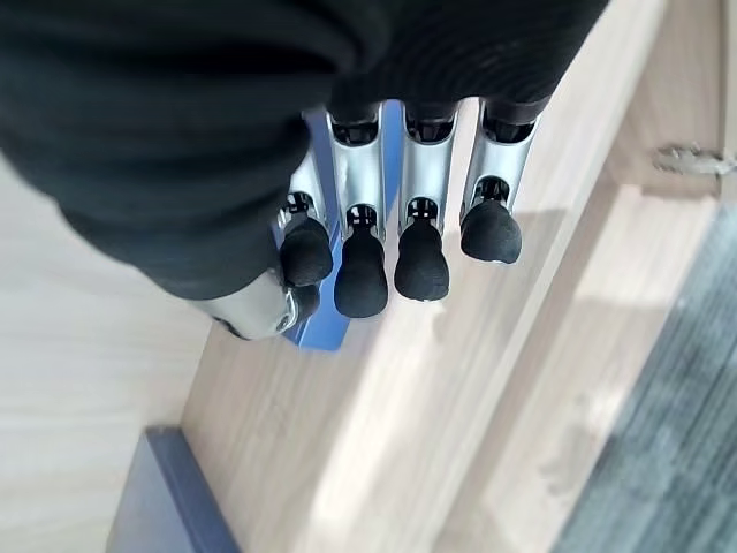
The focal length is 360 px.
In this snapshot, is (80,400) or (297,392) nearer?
(297,392)

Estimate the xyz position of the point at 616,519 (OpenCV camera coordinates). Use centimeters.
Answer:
(38.1, 32.3, 51.8)

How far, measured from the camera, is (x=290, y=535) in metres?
0.315

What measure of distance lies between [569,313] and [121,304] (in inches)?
23.35

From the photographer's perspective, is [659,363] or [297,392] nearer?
[297,392]

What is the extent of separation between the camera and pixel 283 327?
11.4 centimetres

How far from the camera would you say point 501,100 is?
0.089 m

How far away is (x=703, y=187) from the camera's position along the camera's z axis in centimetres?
43.1

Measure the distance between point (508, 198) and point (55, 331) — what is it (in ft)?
1.358

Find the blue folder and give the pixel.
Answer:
(312, 333)

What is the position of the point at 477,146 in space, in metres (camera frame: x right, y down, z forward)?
(0.042, -0.048, 0.120)

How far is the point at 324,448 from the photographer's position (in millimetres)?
309

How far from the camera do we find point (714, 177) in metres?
0.402

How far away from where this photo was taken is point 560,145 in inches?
8.81

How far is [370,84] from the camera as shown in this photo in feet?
0.239

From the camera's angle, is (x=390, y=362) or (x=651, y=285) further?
(x=651, y=285)

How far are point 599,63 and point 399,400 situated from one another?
24.8cm

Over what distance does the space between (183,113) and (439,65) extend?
0.048m
